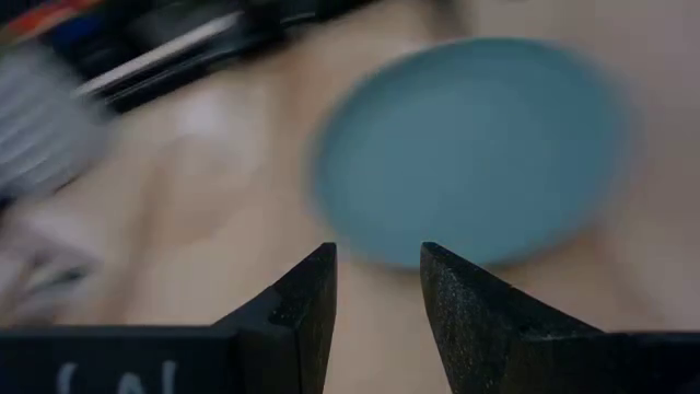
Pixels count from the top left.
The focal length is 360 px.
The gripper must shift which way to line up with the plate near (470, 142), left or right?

Right

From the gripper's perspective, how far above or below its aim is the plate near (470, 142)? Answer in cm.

1.1 cm up

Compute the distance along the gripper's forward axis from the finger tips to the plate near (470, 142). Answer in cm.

13.7 cm

